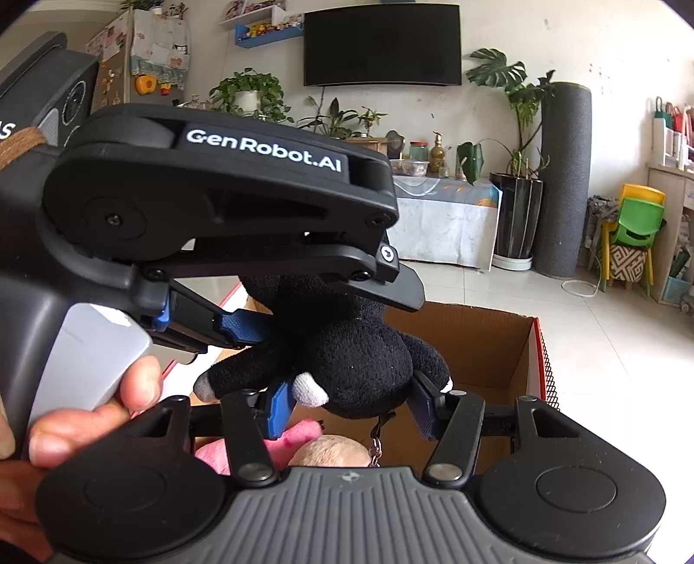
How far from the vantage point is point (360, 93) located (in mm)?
1509

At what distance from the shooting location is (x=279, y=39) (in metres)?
1.438

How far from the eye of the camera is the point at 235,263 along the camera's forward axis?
0.084m

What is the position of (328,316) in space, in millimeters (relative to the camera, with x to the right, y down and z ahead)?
(-9, 7, 138)

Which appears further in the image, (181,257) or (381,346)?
(381,346)

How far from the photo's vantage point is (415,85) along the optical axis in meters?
1.412

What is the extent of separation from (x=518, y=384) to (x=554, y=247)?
134.3 cm

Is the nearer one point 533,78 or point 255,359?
point 255,359

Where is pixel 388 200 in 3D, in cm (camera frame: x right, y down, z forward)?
(0.9, -2.3, 7.0)

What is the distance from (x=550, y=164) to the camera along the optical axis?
3.859ft

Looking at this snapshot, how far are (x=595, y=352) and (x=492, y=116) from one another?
1242 mm

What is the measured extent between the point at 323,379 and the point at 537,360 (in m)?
0.202

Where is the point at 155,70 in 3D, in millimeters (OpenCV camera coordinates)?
(-1245, -1481, 1386)

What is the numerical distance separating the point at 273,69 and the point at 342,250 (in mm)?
2060

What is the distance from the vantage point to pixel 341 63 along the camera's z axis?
4.560 ft

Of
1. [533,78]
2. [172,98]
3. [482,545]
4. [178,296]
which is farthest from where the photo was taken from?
[172,98]

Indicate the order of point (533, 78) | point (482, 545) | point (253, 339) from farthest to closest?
point (533, 78)
point (253, 339)
point (482, 545)

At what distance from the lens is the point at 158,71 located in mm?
1422

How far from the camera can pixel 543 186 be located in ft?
4.063

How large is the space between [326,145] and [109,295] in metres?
0.070

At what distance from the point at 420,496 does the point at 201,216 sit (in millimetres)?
72

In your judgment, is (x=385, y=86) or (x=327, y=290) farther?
(x=385, y=86)

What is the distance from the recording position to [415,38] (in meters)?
1.211
